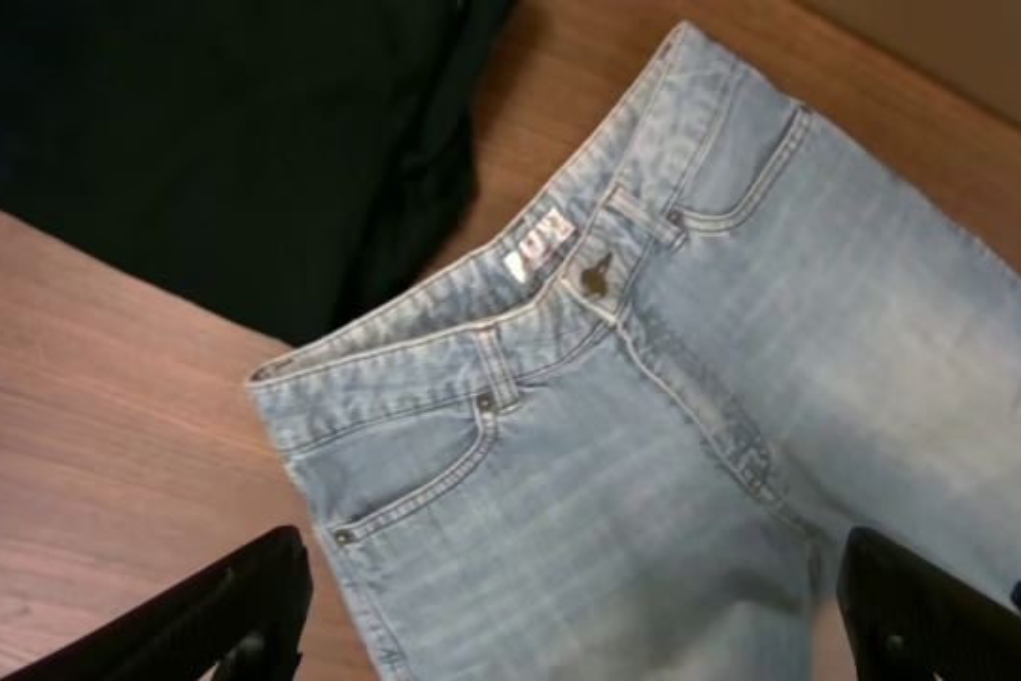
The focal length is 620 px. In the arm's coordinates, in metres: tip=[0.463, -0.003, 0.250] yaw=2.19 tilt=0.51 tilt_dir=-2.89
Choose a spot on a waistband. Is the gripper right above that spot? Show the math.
Waistband: at (492, 322)
Spot straight below the gripper: (492, 417)
Offset right in the image ≈ -0.002 m
Offset up in the image ≈ 0.047 m
Image right, in the arm's axes = (cos(yaw), sin(yaw)) = (cos(2.19), sin(2.19)) = (-0.580, 0.814)
Image up, in the arm's axes = (-sin(yaw), cos(yaw)) = (-0.814, -0.580)
Move = offset right * image right + offset up * image up = -0.002 * (-0.580, 0.814) + 0.047 * (-0.814, -0.580) = (-0.037, -0.029) m
Target = tip + move = (0.463, -0.003) + (-0.037, -0.029) = (0.426, -0.032) m
Distance to move = sqrt((-0.037)^2 + (-0.029)^2) = 0.047 m
Lined up (within 0.02 m)? 0.047 >= 0.02, so no
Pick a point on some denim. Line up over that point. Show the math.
Denim: at (598, 437)
Spot straight below the gripper: (492, 417)
Offset right in the image ≈ 0.058 m
Offset up in the image ≈ -0.013 m
Image right, in the arm's axes = (cos(yaw), sin(yaw)) = (cos(2.19), sin(2.19)) = (-0.580, 0.814)
Image up, in the arm's axes = (-sin(yaw), cos(yaw)) = (-0.814, -0.580)
Move = offset right * image right + offset up * image up = 0.058 * (-0.580, 0.814) + (-0.013) * (-0.814, -0.580) = (-0.023, 0.055) m
Target = tip + move = (0.463, -0.003) + (-0.023, 0.055) = (0.440, 0.052) m
Distance to move = sqrt((-0.023)^2 + 0.055^2) = 0.060 m
Lined up before the move (within 0.02 m)? 0.060 >= 0.02, so no
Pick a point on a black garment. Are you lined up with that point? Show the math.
Black garment: at (224, 139)
Spot straight below the gripper: (492, 417)
Offset right in the image ≈ -0.129 m
Offset up in the image ≈ 0.134 m
Image right, in the arm's axes = (cos(yaw), sin(yaw)) = (cos(2.19), sin(2.19)) = (-0.580, 0.814)
Image up, in the arm's axes = (-sin(yaw), cos(yaw)) = (-0.814, -0.580)
Move = offset right * image right + offset up * image up = -0.129 * (-0.580, 0.814) + 0.134 * (-0.814, -0.580) = (-0.034, -0.183) m
Target = tip + move = (0.463, -0.003) + (-0.034, -0.183) = (0.429, -0.186) m
Distance to move = sqrt((-0.034)^2 + (-0.183)^2) = 0.186 m
Lined up (within 0.02 m)? 0.186 >= 0.02, so no
